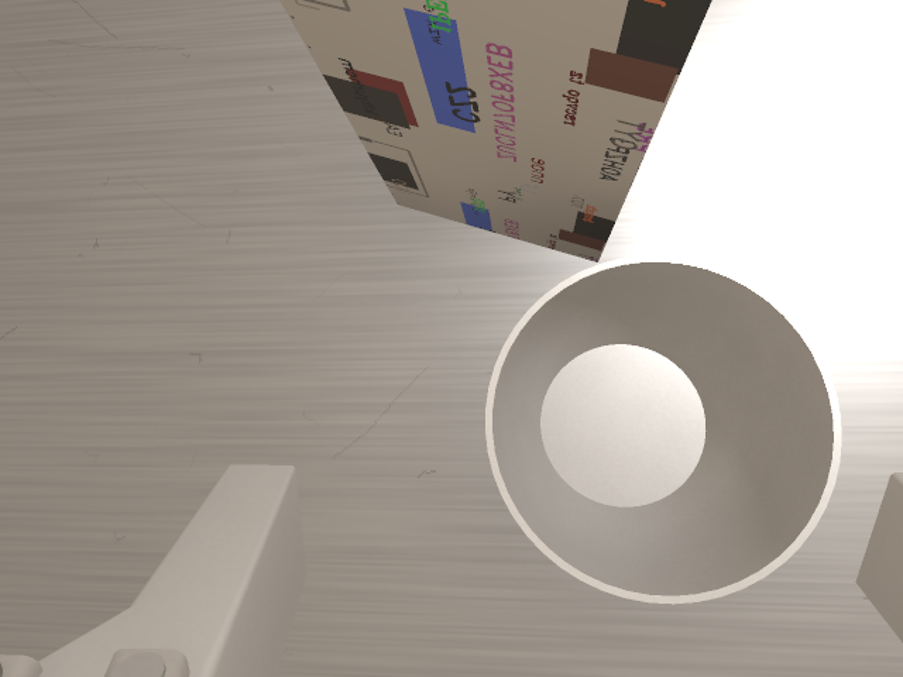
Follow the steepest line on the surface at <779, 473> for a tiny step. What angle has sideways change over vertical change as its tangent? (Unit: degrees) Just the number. 8
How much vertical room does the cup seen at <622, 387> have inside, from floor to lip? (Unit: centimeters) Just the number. 4.5
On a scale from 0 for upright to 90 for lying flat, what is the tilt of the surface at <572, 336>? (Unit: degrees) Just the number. 23
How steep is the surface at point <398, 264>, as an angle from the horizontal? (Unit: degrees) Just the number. 0
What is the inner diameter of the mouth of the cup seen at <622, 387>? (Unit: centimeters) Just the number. 6.1
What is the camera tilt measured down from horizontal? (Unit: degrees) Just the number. 80
